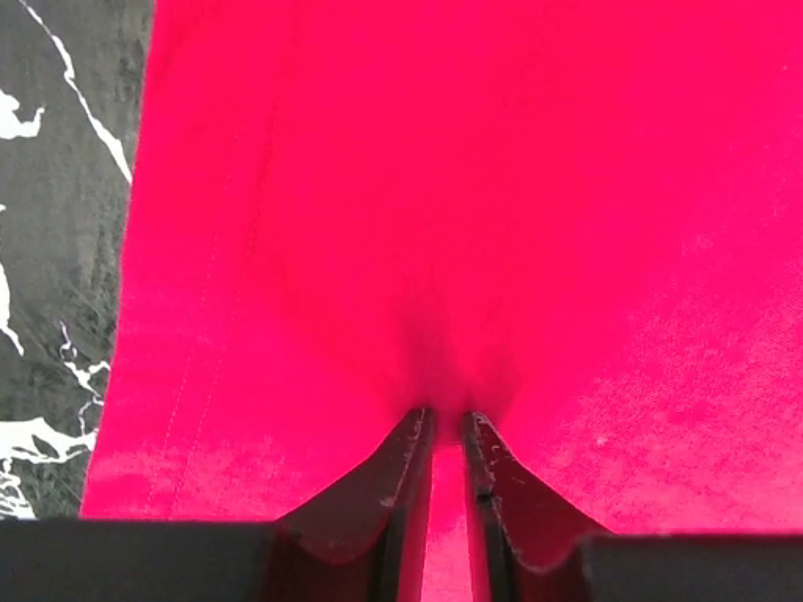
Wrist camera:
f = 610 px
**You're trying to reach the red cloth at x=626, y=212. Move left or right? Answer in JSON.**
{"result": "right"}

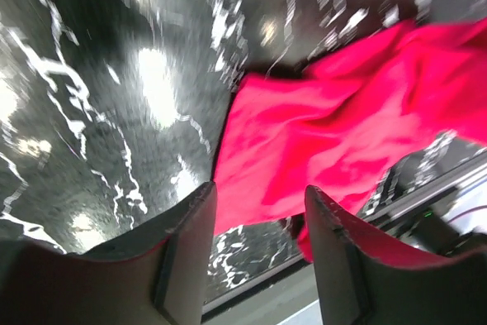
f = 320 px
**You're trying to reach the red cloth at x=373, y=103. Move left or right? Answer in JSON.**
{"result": "right"}

